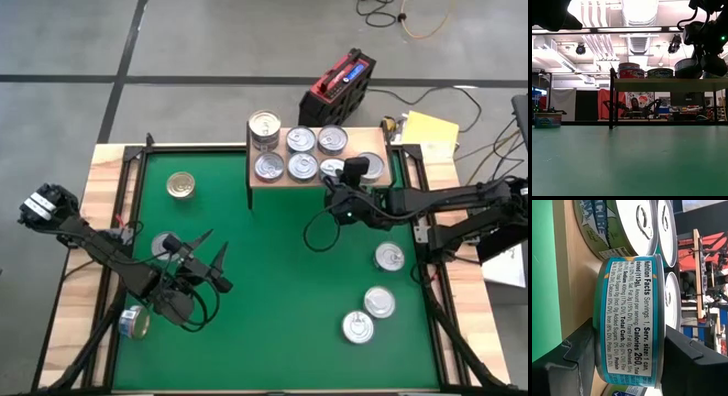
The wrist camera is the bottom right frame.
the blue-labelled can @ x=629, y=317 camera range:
3.2 inches
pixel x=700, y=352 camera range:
2.7 inches
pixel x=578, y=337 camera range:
3.0 inches
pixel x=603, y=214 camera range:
4.2 inches
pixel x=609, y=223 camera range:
4.3 inches
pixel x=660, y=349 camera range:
3.2 inches
